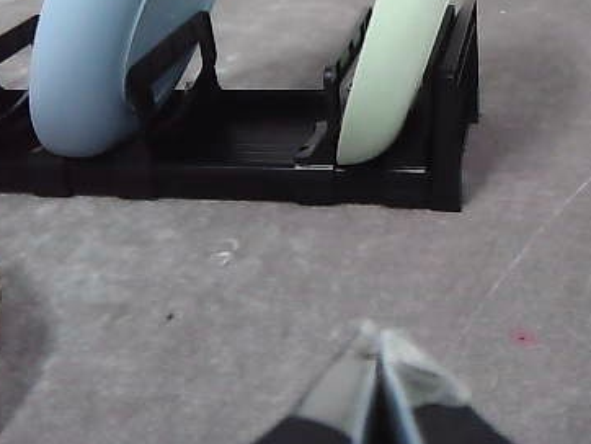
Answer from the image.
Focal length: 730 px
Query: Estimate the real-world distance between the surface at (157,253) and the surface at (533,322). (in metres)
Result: The distance separating the surface at (157,253) and the surface at (533,322) is roughly 0.196m.
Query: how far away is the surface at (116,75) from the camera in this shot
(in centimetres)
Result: The estimated depth of the surface at (116,75) from the camera is 39.2cm.
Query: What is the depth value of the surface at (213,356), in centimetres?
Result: The surface at (213,356) lies at roughly 32.3cm from the camera.
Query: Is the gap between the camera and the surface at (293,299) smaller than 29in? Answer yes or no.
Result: Yes.
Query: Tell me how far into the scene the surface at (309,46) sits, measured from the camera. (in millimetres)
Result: The distance from the camera to the surface at (309,46) is 627mm.
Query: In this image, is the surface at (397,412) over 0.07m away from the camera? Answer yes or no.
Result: Yes.
